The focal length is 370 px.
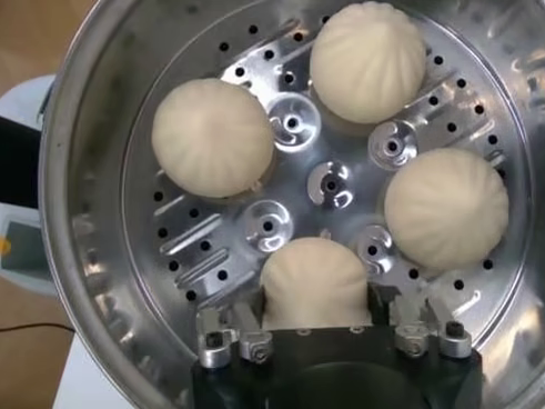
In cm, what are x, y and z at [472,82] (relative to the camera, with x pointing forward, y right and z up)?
(24.2, 13.7, 8.3)

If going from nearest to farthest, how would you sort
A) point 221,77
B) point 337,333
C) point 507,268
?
1. point 337,333
2. point 507,268
3. point 221,77

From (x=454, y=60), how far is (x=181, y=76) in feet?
0.626

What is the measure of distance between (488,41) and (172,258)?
0.252 m

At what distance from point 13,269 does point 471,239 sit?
103.6cm

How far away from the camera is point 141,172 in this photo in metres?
0.255

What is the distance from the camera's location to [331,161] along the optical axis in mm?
248

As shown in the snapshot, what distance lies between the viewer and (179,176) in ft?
0.735

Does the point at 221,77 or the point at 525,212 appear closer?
the point at 525,212

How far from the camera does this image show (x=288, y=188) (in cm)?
24.9

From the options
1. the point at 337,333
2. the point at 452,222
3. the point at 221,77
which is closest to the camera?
the point at 337,333

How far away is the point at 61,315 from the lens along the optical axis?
1112 mm

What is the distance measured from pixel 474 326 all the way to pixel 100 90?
0.880 ft

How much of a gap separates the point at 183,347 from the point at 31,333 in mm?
1128

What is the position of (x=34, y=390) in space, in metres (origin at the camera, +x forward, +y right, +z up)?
(1.096, -0.690, -0.542)

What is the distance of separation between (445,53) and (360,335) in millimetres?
205

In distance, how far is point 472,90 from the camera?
0.791 feet

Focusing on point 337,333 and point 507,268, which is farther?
point 507,268

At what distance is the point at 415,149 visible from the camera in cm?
24.2

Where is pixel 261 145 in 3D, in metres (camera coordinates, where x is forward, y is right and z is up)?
(0.225, -0.006, 0.036)

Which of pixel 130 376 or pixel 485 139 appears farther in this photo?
pixel 485 139

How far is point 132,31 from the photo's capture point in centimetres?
21.7

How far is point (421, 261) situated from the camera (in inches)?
8.44
